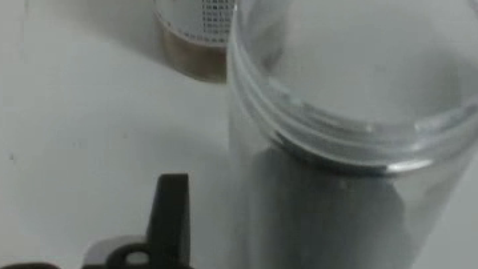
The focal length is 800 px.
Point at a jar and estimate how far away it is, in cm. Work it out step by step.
Location: (368, 145)
Edge pixels: (229, 70), (473, 151)
Size in the image = √((473 - 229)² + (151 - 70)²) = 257 px
Physical size ≈ 5.8 cm
Depth = focal length × physical size / size in the image = 800 × 5.8 / 257 = 18.1 cm
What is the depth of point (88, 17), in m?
0.393
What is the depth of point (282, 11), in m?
0.183
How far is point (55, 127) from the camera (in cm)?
36.3
